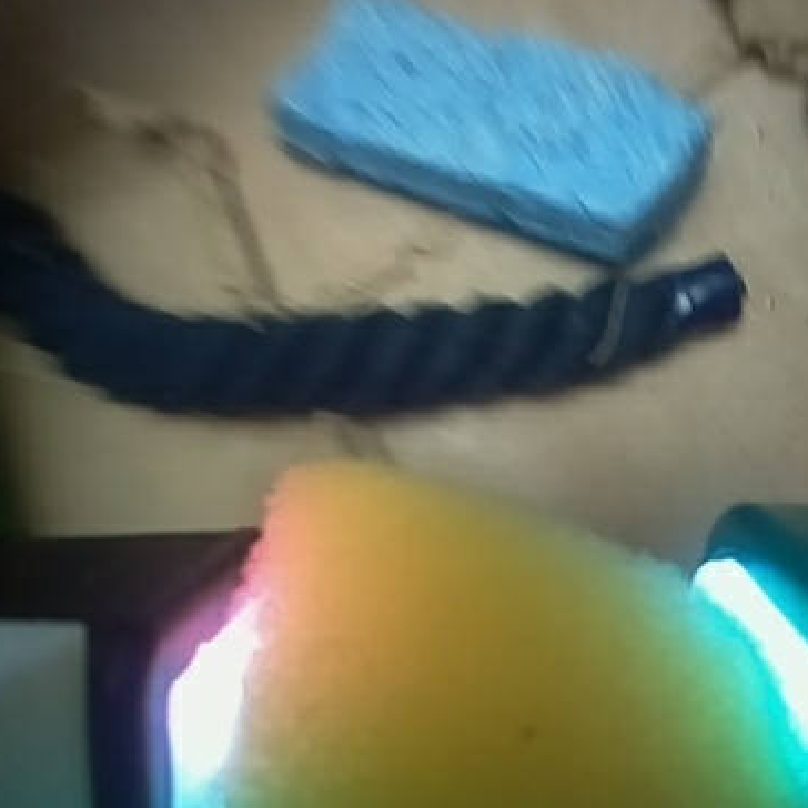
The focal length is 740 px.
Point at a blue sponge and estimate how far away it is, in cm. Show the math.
Pixel: (538, 138)
Edges: (304, 59), (693, 186)
Size in pixels = √((693 - 304)² + (186 - 59)²) = 409 px
Real size ≈ 7.0 cm
Distance from the camera = focal length · real size / size in pixels = 740 · 7.0 / 409 = 12.7 cm
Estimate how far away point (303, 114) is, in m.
0.126
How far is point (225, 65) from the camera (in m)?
0.144
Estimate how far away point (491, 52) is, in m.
0.122
